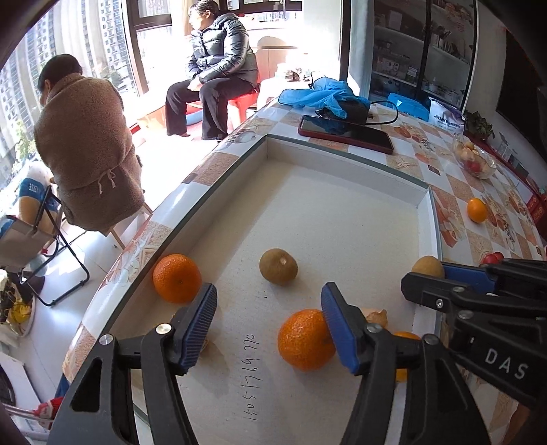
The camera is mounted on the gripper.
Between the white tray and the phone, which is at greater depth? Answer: The phone
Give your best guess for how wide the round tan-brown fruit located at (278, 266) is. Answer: 2.7 centimetres
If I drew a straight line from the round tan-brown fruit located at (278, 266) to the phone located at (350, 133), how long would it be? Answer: 27.4 centimetres
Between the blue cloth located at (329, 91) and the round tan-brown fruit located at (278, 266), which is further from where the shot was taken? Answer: The blue cloth
